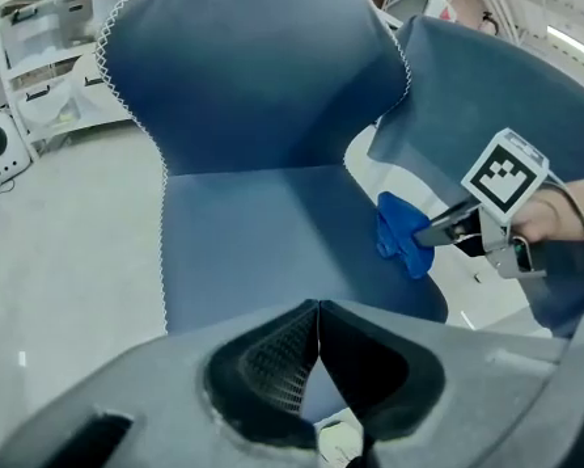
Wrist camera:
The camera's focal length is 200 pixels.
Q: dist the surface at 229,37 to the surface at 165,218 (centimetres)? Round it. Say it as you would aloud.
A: twenty-seven centimetres
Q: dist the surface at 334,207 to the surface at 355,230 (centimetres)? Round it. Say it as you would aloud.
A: six centimetres
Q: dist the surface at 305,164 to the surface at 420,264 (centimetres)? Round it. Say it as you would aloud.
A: twenty-nine centimetres
